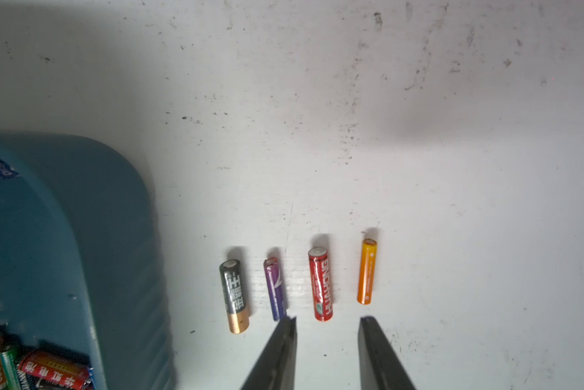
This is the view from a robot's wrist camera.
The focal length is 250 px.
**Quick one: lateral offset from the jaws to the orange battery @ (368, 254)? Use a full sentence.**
Relative to the jaws, the side-to-side position of the orange battery @ (368, 254) is 3.0 centimetres right.

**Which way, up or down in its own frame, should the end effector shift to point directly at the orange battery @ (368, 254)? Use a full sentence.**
For pointing at the orange battery @ (368, 254), the required vertical shift in the gripper's frame is down.

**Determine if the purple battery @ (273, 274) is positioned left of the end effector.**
yes

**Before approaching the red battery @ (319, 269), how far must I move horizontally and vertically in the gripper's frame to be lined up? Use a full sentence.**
The sideways and vertical offset from the gripper's axis to the red battery @ (319, 269) is 0.3 centimetres left and 3.0 centimetres down.

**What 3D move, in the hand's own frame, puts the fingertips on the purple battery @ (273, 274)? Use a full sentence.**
Using the gripper's own axes, the move from the fingertips to the purple battery @ (273, 274) is 3.5 centimetres left, 3.7 centimetres down and 6.5 centimetres forward.

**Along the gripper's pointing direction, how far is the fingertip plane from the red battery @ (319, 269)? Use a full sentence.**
The fingertips would come level with the red battery @ (319, 269) after a forward move of 6.3 centimetres.

